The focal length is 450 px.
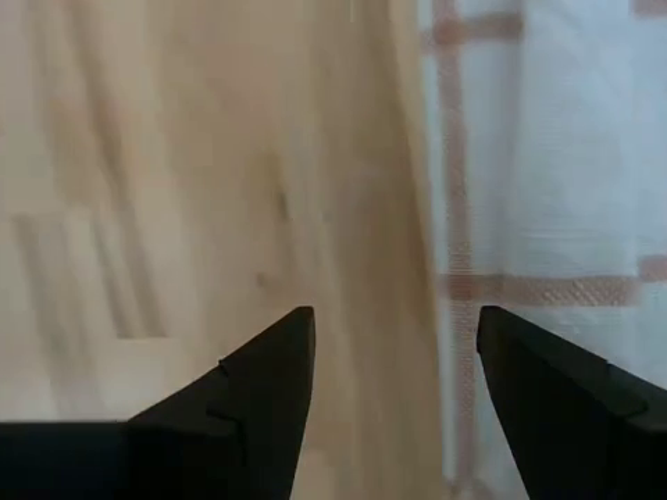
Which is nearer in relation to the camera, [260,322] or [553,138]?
[553,138]

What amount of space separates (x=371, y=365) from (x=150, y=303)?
0.089 metres

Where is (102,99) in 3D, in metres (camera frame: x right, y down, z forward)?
(-0.087, -0.057, 0.174)

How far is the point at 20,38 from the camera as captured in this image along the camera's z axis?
0.618 feet

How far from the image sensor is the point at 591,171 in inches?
4.43

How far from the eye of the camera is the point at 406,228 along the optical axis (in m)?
0.134

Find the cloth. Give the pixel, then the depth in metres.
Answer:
(570, 209), 0.115 metres

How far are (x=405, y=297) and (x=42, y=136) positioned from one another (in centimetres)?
16.0

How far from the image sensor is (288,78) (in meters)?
0.144

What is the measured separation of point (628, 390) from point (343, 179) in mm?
97

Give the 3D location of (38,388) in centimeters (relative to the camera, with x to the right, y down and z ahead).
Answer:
(-13.2, 6.2, 20.7)

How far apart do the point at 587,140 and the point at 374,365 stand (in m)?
0.089

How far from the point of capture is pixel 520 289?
0.403 ft

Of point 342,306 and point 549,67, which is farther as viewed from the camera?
point 342,306

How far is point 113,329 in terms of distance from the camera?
7.29 inches

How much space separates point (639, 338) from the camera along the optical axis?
113mm

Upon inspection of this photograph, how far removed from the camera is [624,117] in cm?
10.9

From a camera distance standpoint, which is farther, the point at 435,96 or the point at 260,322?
the point at 260,322
